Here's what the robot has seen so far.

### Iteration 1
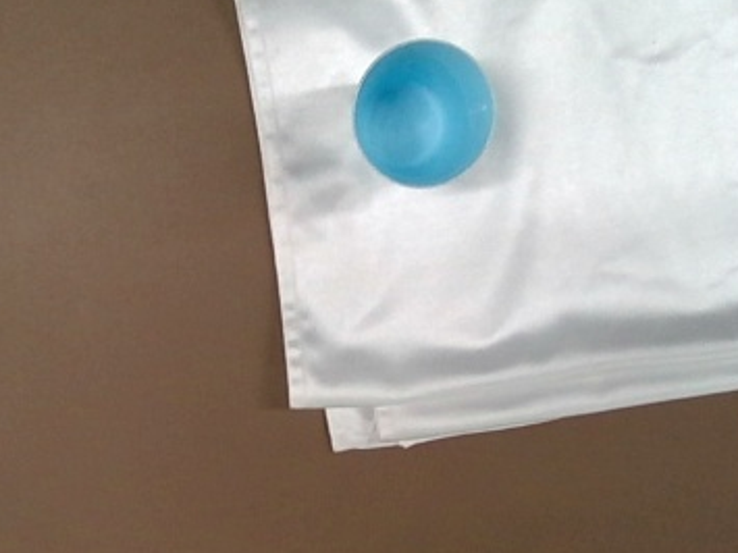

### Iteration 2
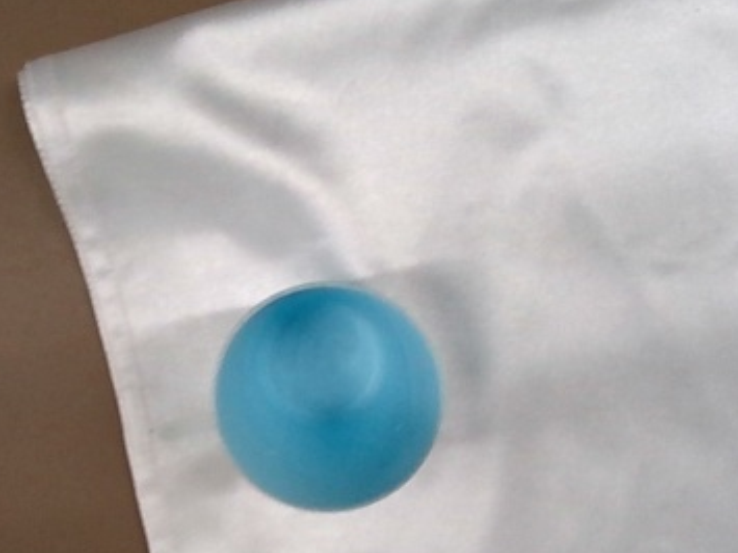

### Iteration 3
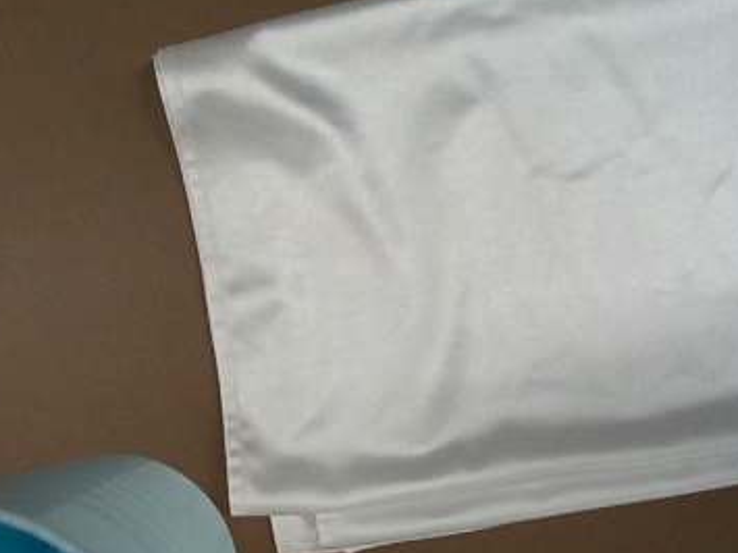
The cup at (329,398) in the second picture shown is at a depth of 255 mm.
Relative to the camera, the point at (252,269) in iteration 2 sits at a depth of 337 mm.
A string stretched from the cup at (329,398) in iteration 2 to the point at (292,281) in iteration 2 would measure 94 mm.
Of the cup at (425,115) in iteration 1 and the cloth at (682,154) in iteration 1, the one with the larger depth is the cloth.
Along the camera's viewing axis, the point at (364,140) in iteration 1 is 436 mm out.
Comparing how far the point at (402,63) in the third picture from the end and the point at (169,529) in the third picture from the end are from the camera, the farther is the point at (169,529) in the third picture from the end.
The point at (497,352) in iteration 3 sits 539 mm from the camera.
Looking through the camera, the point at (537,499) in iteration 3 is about 534 mm away.
